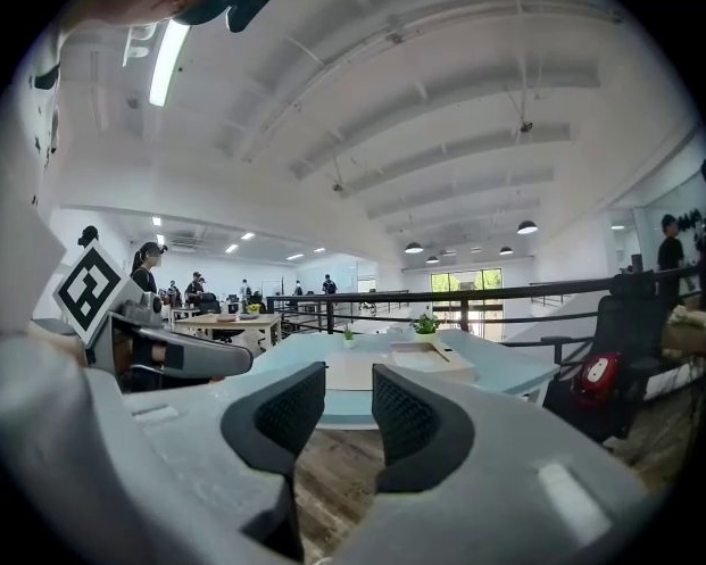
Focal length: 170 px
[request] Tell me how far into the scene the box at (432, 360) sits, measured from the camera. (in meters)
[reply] About 0.636 meters from the camera.
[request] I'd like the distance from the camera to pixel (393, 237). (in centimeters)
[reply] Around 704.0 centimeters.
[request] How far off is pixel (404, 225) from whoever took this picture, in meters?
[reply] 6.176 meters, roughly.
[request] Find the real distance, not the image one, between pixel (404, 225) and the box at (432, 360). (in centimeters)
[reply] Close to 626.4 centimeters.
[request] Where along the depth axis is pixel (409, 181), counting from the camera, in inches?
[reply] Estimated at 158.1 inches.
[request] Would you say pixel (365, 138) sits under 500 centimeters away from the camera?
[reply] Yes.
